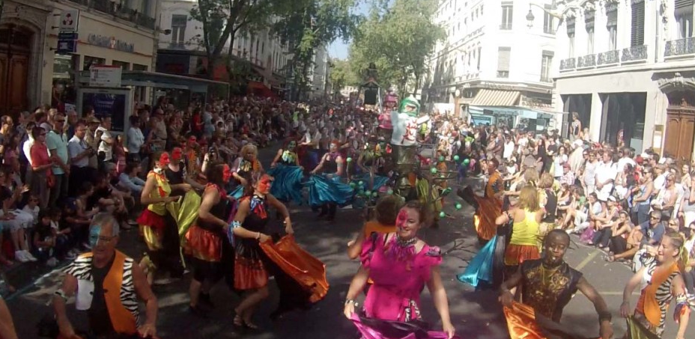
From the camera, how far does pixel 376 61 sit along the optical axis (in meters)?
61.7

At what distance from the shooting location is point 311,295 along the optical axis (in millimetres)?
6504

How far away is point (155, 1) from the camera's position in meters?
29.2

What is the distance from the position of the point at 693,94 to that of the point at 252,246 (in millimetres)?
19363

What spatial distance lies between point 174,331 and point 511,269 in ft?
12.0

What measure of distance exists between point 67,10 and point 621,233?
17517 millimetres

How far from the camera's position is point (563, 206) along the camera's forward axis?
49.0 feet

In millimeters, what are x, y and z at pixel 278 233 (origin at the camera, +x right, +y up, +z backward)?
(-702, -653, -6682)

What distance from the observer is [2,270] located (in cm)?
775

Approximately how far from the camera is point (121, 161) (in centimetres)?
1272

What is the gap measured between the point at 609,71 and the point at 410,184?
738 inches

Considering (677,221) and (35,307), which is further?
(677,221)

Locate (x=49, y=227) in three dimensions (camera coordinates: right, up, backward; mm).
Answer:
(-3987, -782, -8818)

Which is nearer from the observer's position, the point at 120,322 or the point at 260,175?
the point at 120,322

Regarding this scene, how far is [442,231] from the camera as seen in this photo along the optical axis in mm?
12774

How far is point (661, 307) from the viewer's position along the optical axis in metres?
5.44

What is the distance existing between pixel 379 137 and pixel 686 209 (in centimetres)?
629

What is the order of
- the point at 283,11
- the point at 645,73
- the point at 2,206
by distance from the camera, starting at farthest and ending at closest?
the point at 283,11 → the point at 645,73 → the point at 2,206

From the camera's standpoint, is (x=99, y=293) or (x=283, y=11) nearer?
(x=99, y=293)

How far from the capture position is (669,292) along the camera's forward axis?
5387 mm

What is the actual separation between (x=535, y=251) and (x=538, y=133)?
2533cm

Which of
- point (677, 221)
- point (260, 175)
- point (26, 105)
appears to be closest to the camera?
point (260, 175)

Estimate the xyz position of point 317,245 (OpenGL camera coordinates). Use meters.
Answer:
(-0.49, -1.23, -10.75)
